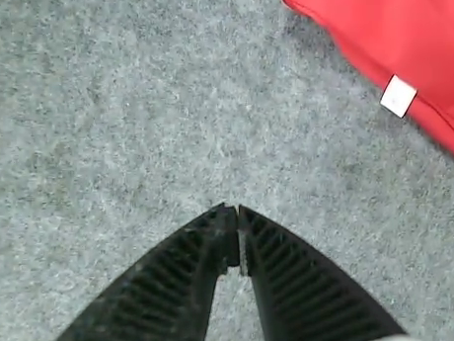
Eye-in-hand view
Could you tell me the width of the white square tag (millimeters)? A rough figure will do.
It measures about 15 mm.

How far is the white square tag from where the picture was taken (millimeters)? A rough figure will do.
It's 216 mm away.

